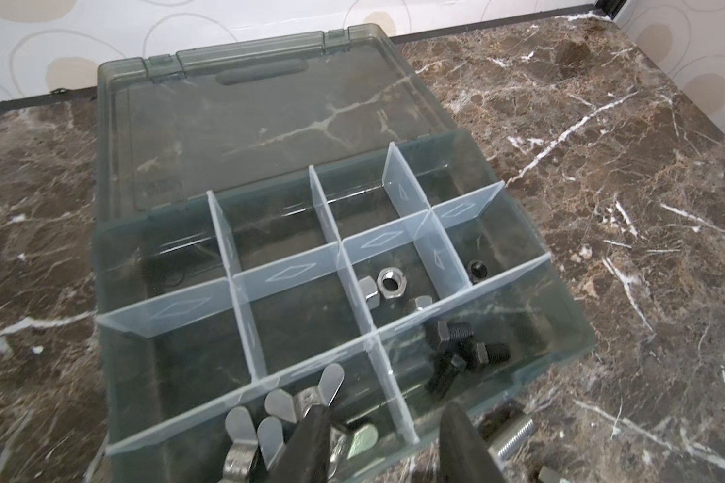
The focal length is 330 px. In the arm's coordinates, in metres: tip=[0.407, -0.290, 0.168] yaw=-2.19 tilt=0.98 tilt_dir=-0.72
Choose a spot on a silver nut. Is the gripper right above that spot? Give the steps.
Silver nut: at (393, 281)
Going straight down, the gripper lands at: (354, 426)
Error right in the image ~ 0.028 m
Error up in the image ~ 0.100 m
Image right, in the arm's axes = (cos(yaw), sin(yaw)) = (cos(-2.19), sin(-2.19)) = (-0.580, -0.814)
Image up, in the arm's axes = (-sin(yaw), cos(yaw)) = (0.814, -0.580)
Move = error right * image right + error up * image up = 0.028 * (-0.580, -0.814) + 0.100 * (0.814, -0.580) = (0.065, -0.081) m
New position = tip + move = (0.407, -0.290) + (0.065, -0.081) = (0.472, -0.371) m
Length of the move = sqrt(0.065**2 + (-0.081)**2) = 0.104 m
Lined up (within 0.02 m)? 0.104 >= 0.02, so no
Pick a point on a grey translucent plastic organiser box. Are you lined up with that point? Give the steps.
Grey translucent plastic organiser box: at (231, 283)
Going straight down, the gripper lands at: (354, 426)
Error right in the image ~ -0.082 m
Error up in the image ~ 0.072 m
Image right, in the arm's axes = (cos(yaw), sin(yaw)) = (cos(-2.19), sin(-2.19)) = (-0.580, -0.814)
Image up, in the arm's axes = (-sin(yaw), cos(yaw)) = (0.814, -0.580)
Move = error right * image right + error up * image up = -0.082 * (-0.580, -0.814) + 0.072 * (0.814, -0.580) = (0.106, 0.025) m
New position = tip + move = (0.407, -0.290) + (0.106, 0.025) = (0.513, -0.265) m
Length of the move = sqrt(0.106**2 + 0.025**2) = 0.109 m
Lined up (within 0.02 m)? 0.109 >= 0.02, so no
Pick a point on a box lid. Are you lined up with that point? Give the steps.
Box lid: at (215, 118)
Going straight down, the gripper lands at: (354, 426)
Error right in the image ~ -0.148 m
Error up in the image ~ 0.252 m
Image right, in the arm's axes = (cos(yaw), sin(yaw)) = (cos(-2.19), sin(-2.19)) = (-0.580, -0.814)
Image up, in the arm's axes = (-sin(yaw), cos(yaw)) = (0.814, -0.580)
Move = error right * image right + error up * image up = -0.148 * (-0.580, -0.814) + 0.252 * (0.814, -0.580) = (0.291, -0.026) m
New position = tip + move = (0.407, -0.290) + (0.291, -0.026) = (0.698, -0.316) m
Length of the move = sqrt(0.291**2 + (-0.026)**2) = 0.292 m
Lined up (within 0.02 m)? 0.292 >= 0.02, so no
